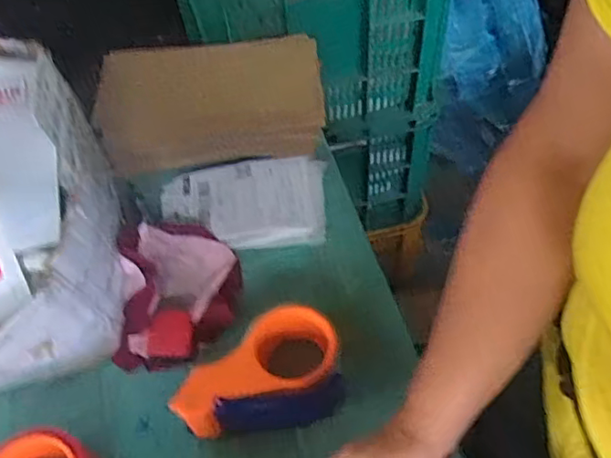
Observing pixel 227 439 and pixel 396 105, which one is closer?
pixel 227 439

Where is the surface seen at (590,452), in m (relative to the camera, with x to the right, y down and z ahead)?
(0.179, 0.141, 0.368)

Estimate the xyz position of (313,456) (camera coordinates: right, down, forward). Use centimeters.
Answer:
(0.7, 20.6, 52.7)

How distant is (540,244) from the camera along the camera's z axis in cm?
38.3

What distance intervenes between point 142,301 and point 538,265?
0.376 metres

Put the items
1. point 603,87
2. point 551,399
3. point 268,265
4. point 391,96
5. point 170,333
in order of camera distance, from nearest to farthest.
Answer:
point 603,87
point 551,399
point 170,333
point 268,265
point 391,96

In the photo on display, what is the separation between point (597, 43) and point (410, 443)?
10.29 inches

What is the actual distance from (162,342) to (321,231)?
20.8 centimetres

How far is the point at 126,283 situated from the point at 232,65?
0.275 meters

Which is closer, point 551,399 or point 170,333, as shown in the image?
point 551,399

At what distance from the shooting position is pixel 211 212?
2.188 ft

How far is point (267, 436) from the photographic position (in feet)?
1.766

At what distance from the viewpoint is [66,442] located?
506 millimetres

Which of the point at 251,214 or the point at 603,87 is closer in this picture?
the point at 603,87

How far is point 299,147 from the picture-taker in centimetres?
69.8

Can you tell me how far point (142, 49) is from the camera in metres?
0.708

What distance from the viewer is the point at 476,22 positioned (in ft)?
4.306

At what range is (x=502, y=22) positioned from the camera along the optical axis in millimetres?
1339

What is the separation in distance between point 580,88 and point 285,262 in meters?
0.390

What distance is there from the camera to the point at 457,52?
121.7 cm

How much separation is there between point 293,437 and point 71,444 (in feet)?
0.638

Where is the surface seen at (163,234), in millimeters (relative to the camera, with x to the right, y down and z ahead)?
(-158, 6, 653)

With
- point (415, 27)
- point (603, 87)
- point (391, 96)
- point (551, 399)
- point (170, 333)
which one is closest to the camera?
point (603, 87)
